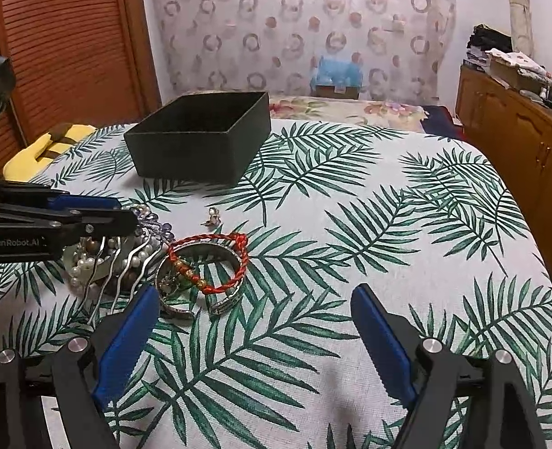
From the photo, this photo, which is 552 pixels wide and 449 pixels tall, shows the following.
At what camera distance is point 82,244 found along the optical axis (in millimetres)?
189

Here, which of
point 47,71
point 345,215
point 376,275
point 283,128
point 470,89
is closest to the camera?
point 376,275

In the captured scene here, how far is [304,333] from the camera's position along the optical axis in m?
0.153

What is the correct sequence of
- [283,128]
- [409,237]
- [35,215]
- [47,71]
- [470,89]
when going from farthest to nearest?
[470,89], [47,71], [283,128], [409,237], [35,215]

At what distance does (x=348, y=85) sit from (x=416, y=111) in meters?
0.696

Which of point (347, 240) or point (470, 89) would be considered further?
point (470, 89)

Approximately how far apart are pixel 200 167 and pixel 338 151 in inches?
6.14

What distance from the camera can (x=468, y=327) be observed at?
0.458 feet

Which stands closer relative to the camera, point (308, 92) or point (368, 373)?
point (368, 373)

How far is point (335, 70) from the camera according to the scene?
1.767m

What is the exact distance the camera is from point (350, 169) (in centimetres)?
27.6

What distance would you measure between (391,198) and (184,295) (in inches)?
7.57

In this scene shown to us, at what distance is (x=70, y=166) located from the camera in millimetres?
347

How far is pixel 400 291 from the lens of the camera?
0.550 feet

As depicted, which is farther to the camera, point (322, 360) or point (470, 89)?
point (470, 89)

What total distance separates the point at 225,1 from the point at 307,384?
230.1cm

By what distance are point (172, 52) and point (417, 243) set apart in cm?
242.5

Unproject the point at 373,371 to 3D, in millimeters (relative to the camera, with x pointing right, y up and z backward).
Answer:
(55, -80, -131)

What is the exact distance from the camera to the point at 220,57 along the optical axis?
1895 millimetres

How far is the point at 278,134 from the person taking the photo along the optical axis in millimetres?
350

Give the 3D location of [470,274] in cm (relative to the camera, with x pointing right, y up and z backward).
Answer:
(14.7, -3.8, -16.9)

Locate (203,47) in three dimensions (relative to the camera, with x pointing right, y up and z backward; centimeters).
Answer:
(-55.8, 141.6, -184.5)

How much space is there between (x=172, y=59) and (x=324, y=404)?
8.217 feet
